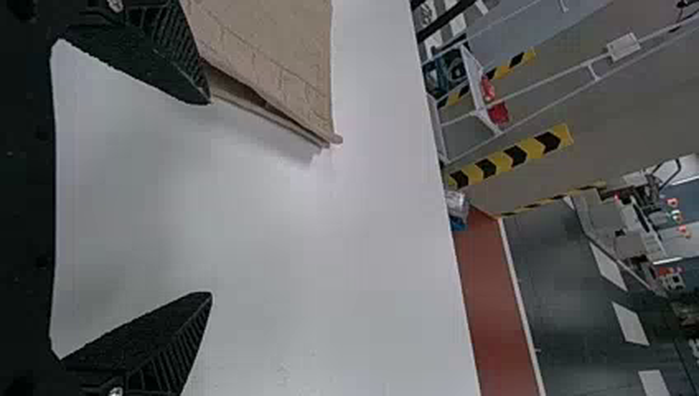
Q1. hey which is further back, the spot at pixel x=602, y=30 or the spot at pixel x=424, y=337
Answer in a sentence.
A1. It's the spot at pixel x=602, y=30.

Q2. hey which is further back, the spot at pixel x=628, y=86 or the spot at pixel x=429, y=231
Answer in a sentence.
A2. It's the spot at pixel x=628, y=86.

Q3. hey which is further back, the spot at pixel x=635, y=124 or the spot at pixel x=533, y=71
Answer in a sentence.
A3. It's the spot at pixel x=533, y=71.

Q4. Determine whether the spot at pixel x=79, y=53 is positioned at a distance of less than 50 centimeters from the camera. Reply YES or NO.
A4. YES

